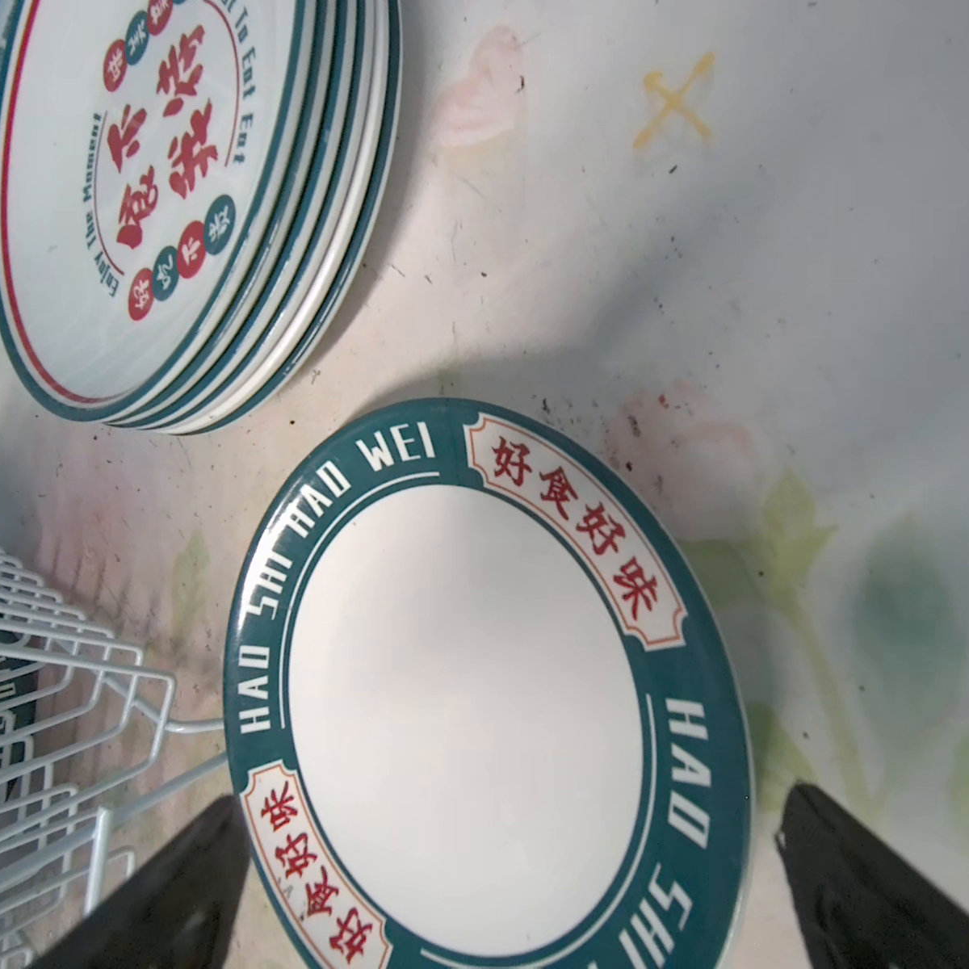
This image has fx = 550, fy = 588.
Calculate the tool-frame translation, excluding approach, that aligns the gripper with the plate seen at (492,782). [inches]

Aligning the claw with the plate seen at (492,782) in the gripper's own frame takes 0.1 in left and 1.8 in down.

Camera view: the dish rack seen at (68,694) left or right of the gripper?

Left, I think.

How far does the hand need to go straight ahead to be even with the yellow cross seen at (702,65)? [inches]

About 4.5 in.

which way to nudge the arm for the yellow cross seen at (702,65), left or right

From what I can see, right.

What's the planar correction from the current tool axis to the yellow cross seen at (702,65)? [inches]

It's 2.1 in right and 4.7 in up in the gripper's frame.

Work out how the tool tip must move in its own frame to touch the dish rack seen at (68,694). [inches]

Measured from the fingertips in the gripper frame, the dish rack seen at (68,694) lies 9.6 in left, 5.4 in down and 6.7 in forward.

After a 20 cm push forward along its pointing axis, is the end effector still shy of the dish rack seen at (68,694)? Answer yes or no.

no

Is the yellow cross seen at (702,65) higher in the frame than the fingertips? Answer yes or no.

Yes.

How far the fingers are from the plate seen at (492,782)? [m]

That's about 0.062 m.

